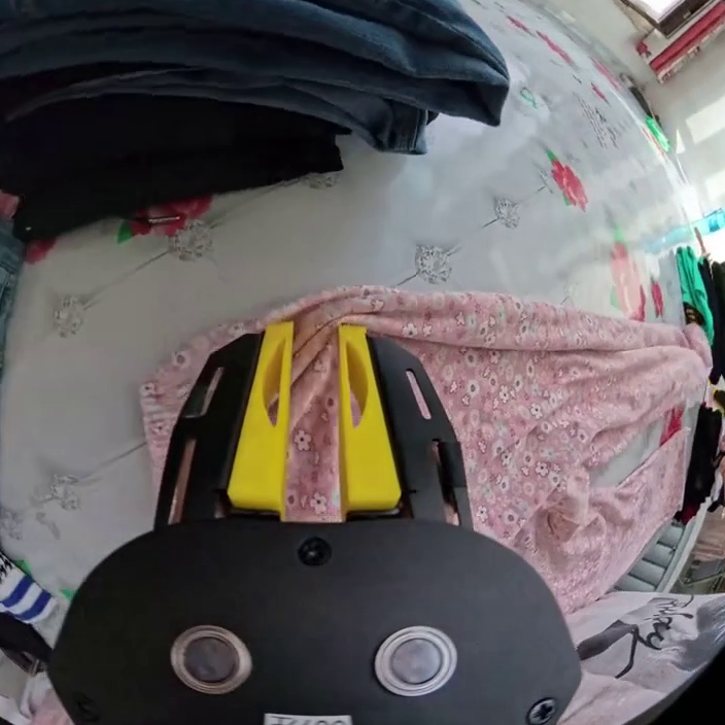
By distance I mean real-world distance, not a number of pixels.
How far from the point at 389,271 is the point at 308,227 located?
7.6 centimetres

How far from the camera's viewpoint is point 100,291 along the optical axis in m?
0.162

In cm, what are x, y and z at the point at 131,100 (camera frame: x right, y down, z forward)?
(-14.4, -16.6, 9.4)

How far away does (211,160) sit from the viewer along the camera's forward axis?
0.159 m

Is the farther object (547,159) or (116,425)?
(547,159)

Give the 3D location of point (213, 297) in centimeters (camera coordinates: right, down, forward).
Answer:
(-10.9, -4.7, 19.0)

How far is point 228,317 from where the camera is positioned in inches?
7.60

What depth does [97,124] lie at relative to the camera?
92 millimetres

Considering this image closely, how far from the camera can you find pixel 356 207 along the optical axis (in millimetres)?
223

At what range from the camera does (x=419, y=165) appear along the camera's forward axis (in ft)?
0.799

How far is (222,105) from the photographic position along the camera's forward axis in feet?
0.415

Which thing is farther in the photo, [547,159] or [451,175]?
[547,159]

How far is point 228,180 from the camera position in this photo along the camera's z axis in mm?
177

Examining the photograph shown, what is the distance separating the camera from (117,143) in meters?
0.113

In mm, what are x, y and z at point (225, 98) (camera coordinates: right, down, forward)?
(-82, -166, 119)

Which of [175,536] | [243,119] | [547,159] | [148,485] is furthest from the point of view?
[547,159]

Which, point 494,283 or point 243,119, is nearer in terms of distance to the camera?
point 243,119

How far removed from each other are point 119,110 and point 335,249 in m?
0.194

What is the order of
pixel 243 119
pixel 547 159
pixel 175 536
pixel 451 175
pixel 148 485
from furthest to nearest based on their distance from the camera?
pixel 547 159, pixel 451 175, pixel 148 485, pixel 243 119, pixel 175 536

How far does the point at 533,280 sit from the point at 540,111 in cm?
35.7

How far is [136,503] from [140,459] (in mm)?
39

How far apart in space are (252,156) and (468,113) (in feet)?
0.509

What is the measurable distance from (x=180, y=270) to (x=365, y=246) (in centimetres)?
14.9
